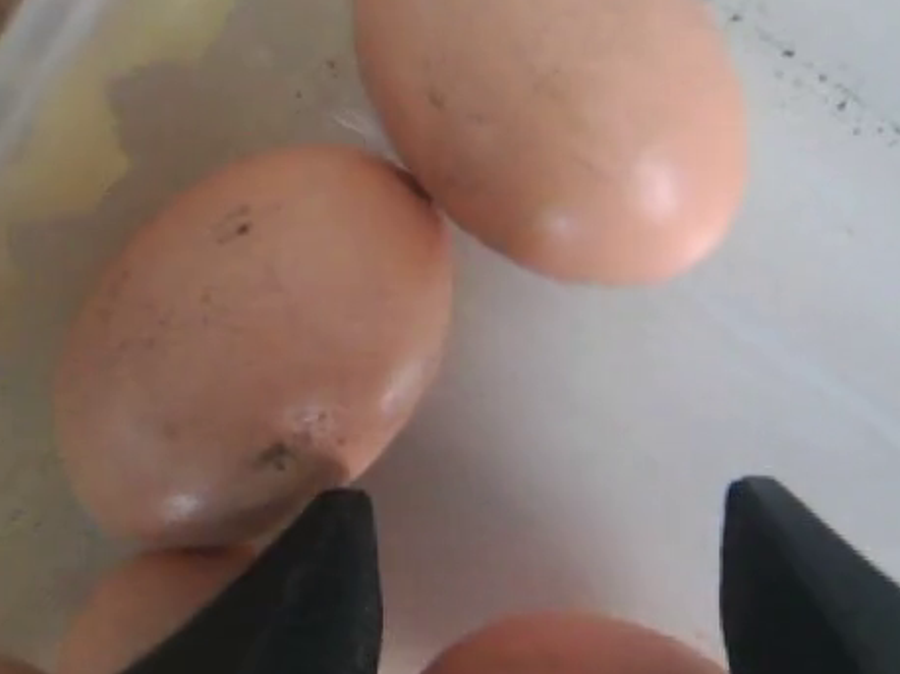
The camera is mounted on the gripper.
Needed: the hand-frame displacement taking the fingertips to the brown egg near <252, 352>.
Answer:
3.5 cm to the left, 2.6 cm up, 0.4 cm forward
